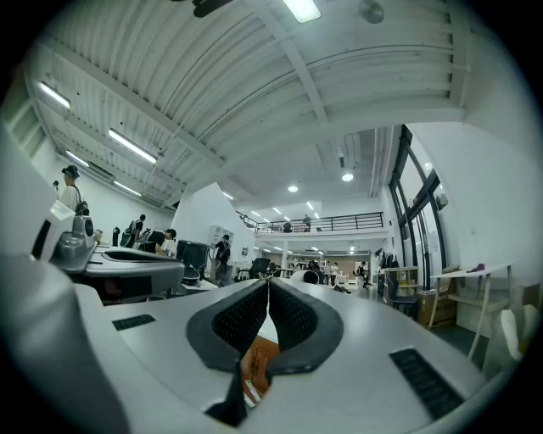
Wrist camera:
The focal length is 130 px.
**Question:** Where along the depth axis is the point at <259, 265>, counting from the camera?
**Answer:** 2.8 m

**Question:** Is the point at <345, 196> nearer than 3 m to the camera or not?
**Answer:** nope

**Question:** From where the camera is, is the point at <198, 219> the more distant one compared to the point at <228, 123>?
**Answer:** yep

**Question:** Is the point at <234, 137> in excess of 3.1 m from the lens?
**Answer:** nope

**Question:** Need to know if the point at <247, 104> is further from the camera than the point at <200, 142>.
**Answer:** nope

**Question:** how far away is the point at <259, 265> from the point at <200, 142>
**Answer:** 2.7 m

